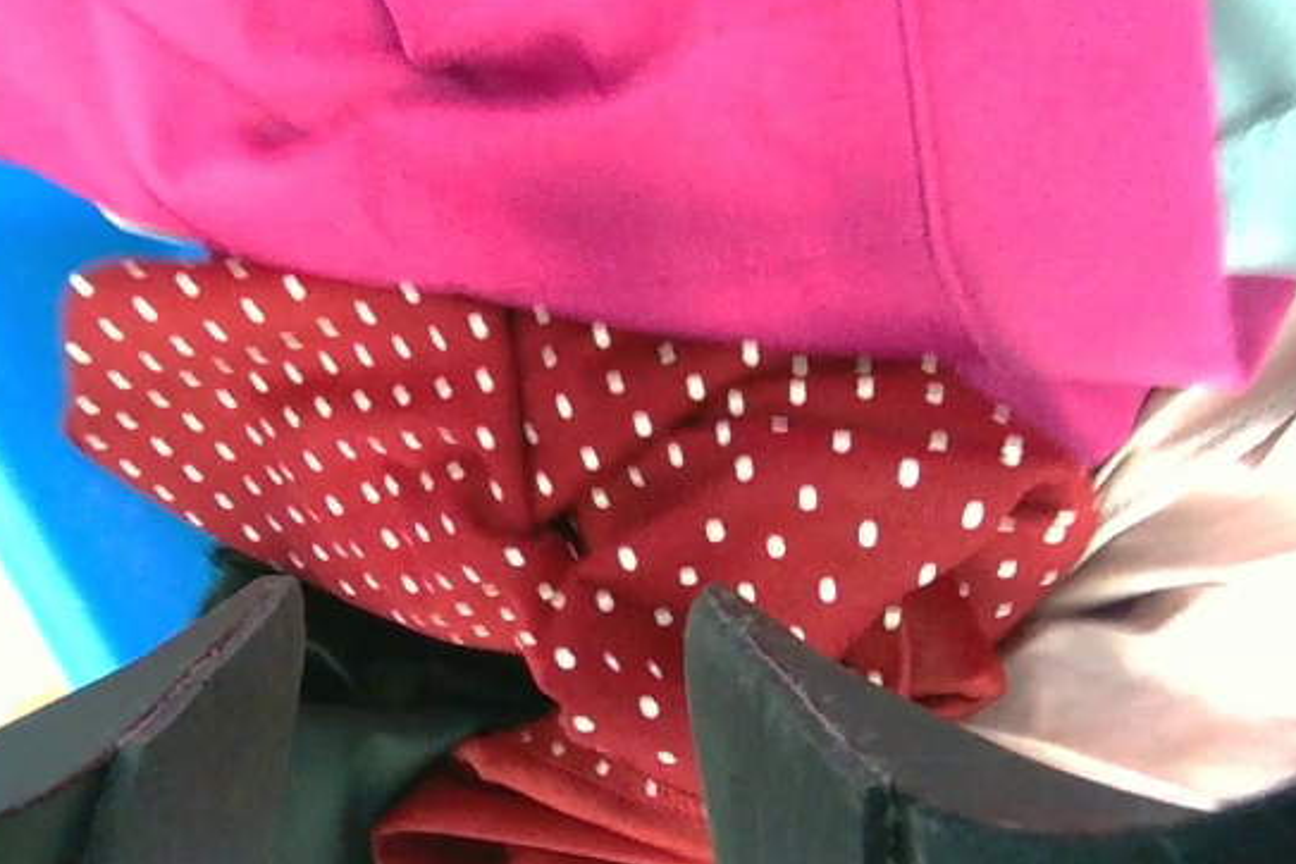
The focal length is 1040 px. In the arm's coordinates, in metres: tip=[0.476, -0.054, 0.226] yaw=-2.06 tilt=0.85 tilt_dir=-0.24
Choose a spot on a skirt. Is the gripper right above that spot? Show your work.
Skirt: pixel (655, 490)
Going straight down, the gripper lands at: (577, 549)
Offset right in the picture ≈ 0.017 m
Offset up in the picture ≈ 0.013 m
Picture right, in the arm's axes = (cos(yaw), sin(yaw)) = (cos(-2.06), sin(-2.06)) = (-0.470, -0.883)
Picture up, in the arm's axes = (-sin(yaw), cos(yaw)) = (0.883, -0.470)
Move = offset right * picture right + offset up * picture up = 0.017 * (-0.470, -0.883) + 0.013 * (0.883, -0.470) = (0.003, -0.021) m
Goal = tip + move = (0.476, -0.054) + (0.003, -0.021) = (0.479, -0.075) m
Length of the move = sqrt(0.003^2 + (-0.021)^2) = 0.021 m
Lined up (within 0.02 m)? 0.021 >= 0.02, so no
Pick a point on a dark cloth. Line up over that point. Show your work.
Dark cloth: pixel (380, 729)
Going straight down, the gripper lands at: (577, 549)
Offset right in the picture ≈ -0.060 m
Offset up in the picture ≈ -0.053 m
Picture right, in the arm's axes = (cos(yaw), sin(yaw)) = (cos(-2.06), sin(-2.06)) = (-0.470, -0.883)
Picture up, in the arm's axes = (-sin(yaw), cos(yaw)) = (0.883, -0.470)
Move = offset right * picture right + offset up * picture up = -0.060 * (-0.470, -0.883) + (-0.053) * (0.883, -0.470) = (-0.019, 0.078) m
Goal = tip + move = (0.476, -0.054) + (-0.019, 0.078) = (0.457, 0.024) m
Length of the move = sqrt((-0.019)^2 + 0.078^2) = 0.080 m
Lined up before moving (within 0.02 m)? 0.080 >= 0.02, so no
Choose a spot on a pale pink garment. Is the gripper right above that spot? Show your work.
Pale pink garment: pixel (1227, 585)
Going straight down, the gripper lands at: (577, 549)
Offset right in the picture ≈ 0.122 m
Offset up in the picture ≈ -0.005 m
Picture right, in the arm's axes = (cos(yaw), sin(yaw)) = (cos(-2.06), sin(-2.06)) = (-0.470, -0.883)
Picture up, in the arm's axes = (-sin(yaw), cos(yaw)) = (0.883, -0.470)
Move = offset right * picture right + offset up * picture up = 0.122 * (-0.470, -0.883) + (-0.005) * (0.883, -0.470) = (-0.062, -0.105) m
Goal = tip + move = (0.476, -0.054) + (-0.062, -0.105) = (0.414, -0.159) m
Length of the move = sqrt((-0.062)^2 + (-0.105)^2) = 0.122 m
Lined up (within 0.02 m)? 0.122 >= 0.02, so no
